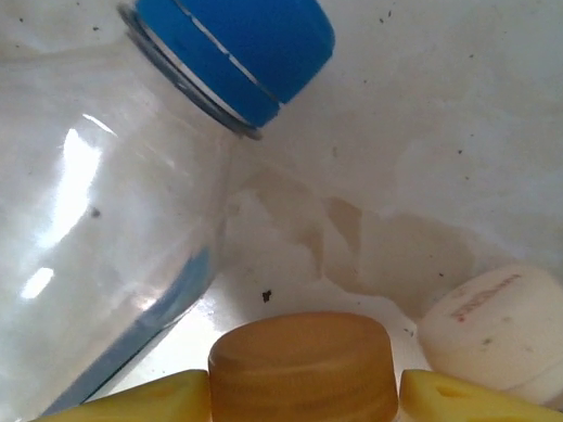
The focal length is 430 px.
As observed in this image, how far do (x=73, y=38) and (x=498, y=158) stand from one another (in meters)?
0.107

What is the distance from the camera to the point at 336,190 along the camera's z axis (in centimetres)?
10.5

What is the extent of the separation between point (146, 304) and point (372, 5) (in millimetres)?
95

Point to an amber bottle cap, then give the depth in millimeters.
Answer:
(304, 382), 81 millimeters

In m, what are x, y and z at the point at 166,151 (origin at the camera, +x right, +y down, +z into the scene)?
(-0.029, -0.015, 0.110)

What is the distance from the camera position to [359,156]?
103 mm

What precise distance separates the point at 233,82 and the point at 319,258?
5.5 cm

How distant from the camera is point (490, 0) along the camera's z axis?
0.093 meters

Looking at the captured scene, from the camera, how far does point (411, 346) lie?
10.9 cm

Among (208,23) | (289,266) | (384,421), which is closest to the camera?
(208,23)

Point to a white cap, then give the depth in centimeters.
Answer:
(504, 328), 7.6 centimeters

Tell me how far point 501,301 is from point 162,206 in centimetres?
8.3

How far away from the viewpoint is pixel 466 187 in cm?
10.1

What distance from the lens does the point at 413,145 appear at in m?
0.101

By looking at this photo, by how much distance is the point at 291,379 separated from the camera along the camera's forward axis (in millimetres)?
81

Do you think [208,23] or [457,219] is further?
[457,219]

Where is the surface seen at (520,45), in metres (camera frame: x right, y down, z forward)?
(0.054, -0.037, 0.094)

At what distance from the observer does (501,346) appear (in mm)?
75

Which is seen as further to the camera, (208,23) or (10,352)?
(10,352)
